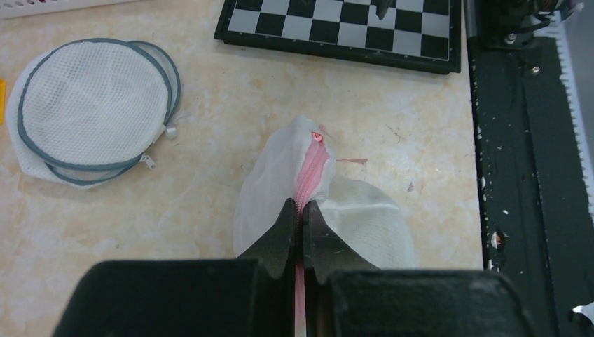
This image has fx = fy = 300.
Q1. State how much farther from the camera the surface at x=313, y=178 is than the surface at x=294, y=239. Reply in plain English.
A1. Roughly 0.046m.

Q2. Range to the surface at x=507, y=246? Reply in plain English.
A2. It's roughly 0.329m from the lens.

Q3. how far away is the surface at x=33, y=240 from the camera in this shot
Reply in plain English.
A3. Approximately 0.332m.

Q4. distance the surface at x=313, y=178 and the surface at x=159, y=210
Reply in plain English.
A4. They're about 0.261m apart.

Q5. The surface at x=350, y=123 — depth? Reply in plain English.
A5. Its depth is about 0.376m.

